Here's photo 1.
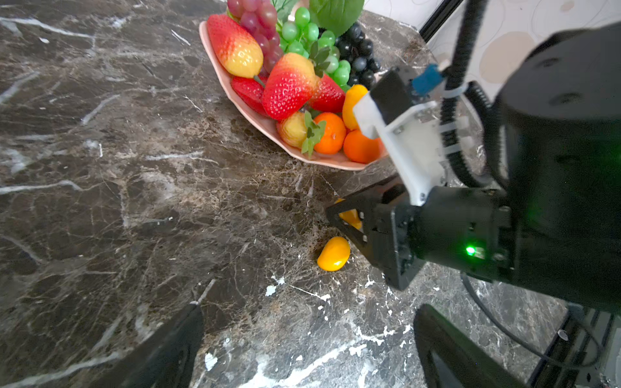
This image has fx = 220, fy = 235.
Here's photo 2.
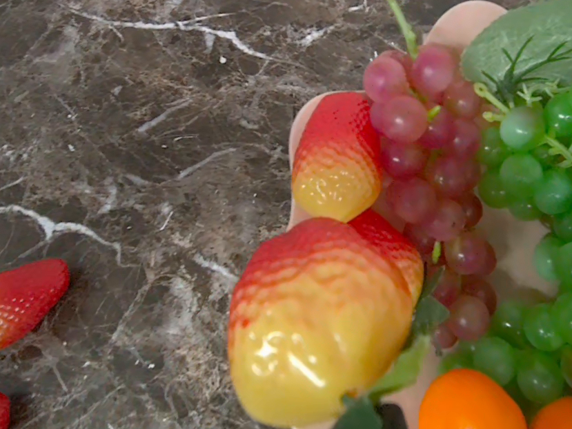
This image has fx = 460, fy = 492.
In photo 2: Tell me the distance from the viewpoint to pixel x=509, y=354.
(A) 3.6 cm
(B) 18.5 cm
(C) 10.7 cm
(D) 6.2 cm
B
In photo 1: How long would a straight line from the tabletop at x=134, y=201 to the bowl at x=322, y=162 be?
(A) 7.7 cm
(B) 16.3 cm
B
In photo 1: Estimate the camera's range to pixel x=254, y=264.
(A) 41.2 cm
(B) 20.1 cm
B
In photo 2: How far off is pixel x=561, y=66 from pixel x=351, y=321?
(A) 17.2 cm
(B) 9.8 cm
A
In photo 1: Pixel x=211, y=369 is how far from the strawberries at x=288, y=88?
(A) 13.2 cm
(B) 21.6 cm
B
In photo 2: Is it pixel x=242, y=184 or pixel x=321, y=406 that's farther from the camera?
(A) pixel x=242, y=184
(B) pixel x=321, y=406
A
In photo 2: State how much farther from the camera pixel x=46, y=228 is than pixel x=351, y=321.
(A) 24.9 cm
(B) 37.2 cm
A
